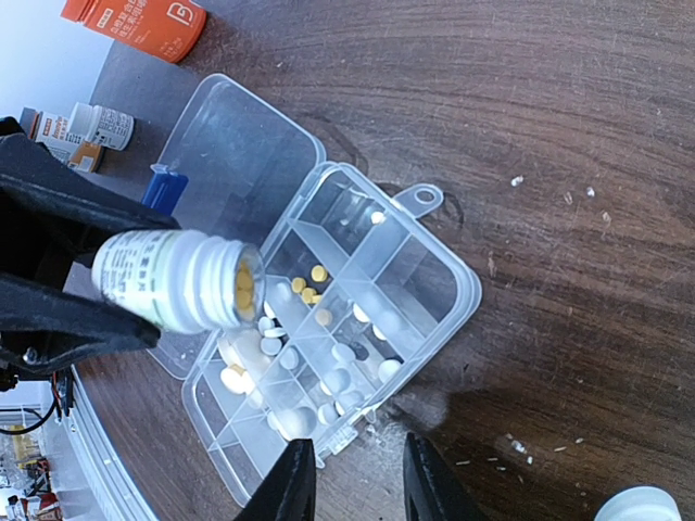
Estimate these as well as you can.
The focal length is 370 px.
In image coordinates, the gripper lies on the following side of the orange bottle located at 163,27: right.
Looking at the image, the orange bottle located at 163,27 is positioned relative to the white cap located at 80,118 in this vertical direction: up.
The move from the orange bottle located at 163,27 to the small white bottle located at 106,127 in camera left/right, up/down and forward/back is 79 millimetres to the left, 52 millimetres down and 54 millimetres forward.
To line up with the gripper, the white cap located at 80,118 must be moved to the right in this image.
